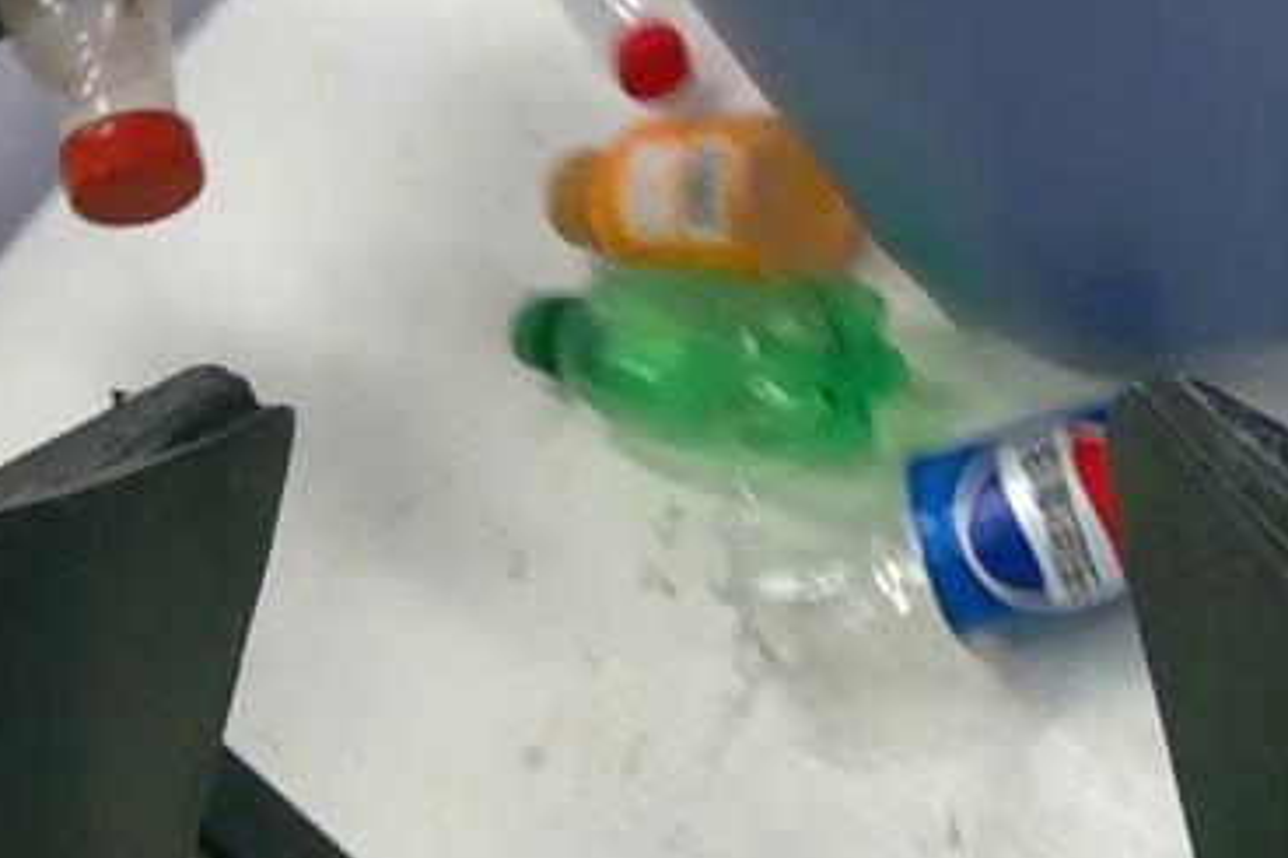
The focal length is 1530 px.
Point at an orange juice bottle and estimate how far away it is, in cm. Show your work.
Position in the image: (705, 194)
Edges: (705, 117), (705, 267)
Size in the image = 267 - 117 = 150 px
True size ~ 5.2 cm
Distance from the camera = focal length * true size / size in the image = 1530 * 5.2 / 150 = 53.0 cm
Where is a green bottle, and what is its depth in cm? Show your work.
Position in the image: (736, 369)
Edges: (703, 453), (712, 274)
Size in the image = sqrt((712 - 703)**2 + (453 - 274)**2) = 179 px
True size ~ 5.9 cm
Distance from the camera = focal length * true size / size in the image = 1530 * 5.9 / 179 = 50.4 cm
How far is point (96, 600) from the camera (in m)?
0.105
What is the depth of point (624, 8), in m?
0.648
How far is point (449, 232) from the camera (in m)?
0.666
